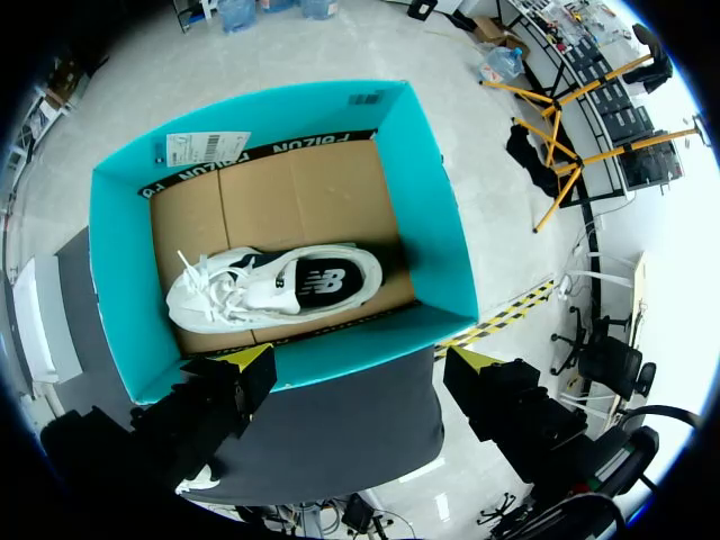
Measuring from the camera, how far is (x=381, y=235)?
0.36 metres

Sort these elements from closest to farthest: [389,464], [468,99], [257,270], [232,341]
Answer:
1. [257,270]
2. [232,341]
3. [389,464]
4. [468,99]

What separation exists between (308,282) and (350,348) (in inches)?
3.91

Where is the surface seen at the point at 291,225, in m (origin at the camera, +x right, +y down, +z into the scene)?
(-0.101, -0.057, 0.330)

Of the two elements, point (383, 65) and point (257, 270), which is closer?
point (257, 270)

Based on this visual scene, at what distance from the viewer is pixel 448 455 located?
1.26 metres

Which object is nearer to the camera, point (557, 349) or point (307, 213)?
point (307, 213)

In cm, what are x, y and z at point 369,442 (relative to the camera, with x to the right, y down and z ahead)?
(1.4, 33.2, 35.6)

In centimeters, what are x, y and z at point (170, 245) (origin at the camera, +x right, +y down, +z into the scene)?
(-29.9, -3.1, 28.4)

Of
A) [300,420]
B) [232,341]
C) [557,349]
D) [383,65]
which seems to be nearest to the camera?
[232,341]

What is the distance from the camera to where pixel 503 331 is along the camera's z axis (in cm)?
136.1

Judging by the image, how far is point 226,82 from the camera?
3.154 ft

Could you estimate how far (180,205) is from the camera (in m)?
0.29

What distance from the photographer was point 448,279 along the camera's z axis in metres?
0.26

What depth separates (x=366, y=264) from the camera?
0.26 metres

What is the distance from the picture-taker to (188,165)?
249 millimetres

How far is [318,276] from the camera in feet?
0.96

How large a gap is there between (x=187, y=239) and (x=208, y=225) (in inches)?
1.70

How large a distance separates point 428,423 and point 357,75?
170.1cm

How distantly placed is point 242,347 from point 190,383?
0.950ft

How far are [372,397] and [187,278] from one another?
0.33m

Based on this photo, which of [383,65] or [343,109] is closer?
[343,109]

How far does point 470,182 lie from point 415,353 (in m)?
1.29
